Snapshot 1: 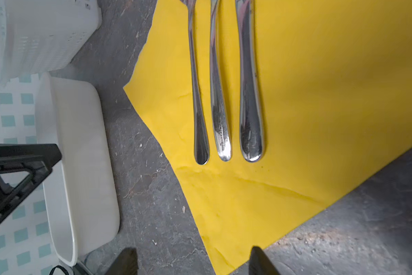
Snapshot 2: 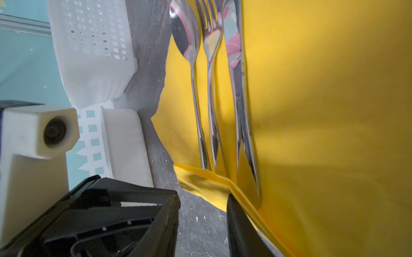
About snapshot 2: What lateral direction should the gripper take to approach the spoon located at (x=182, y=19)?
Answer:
left
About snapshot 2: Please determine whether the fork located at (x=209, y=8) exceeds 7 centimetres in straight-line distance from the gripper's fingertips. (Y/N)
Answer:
Y
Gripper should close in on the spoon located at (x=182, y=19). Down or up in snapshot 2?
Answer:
up
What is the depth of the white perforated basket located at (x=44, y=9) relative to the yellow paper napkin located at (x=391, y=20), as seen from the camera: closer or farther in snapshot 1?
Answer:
farther
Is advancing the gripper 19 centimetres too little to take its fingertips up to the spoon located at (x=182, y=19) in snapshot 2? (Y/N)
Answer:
N
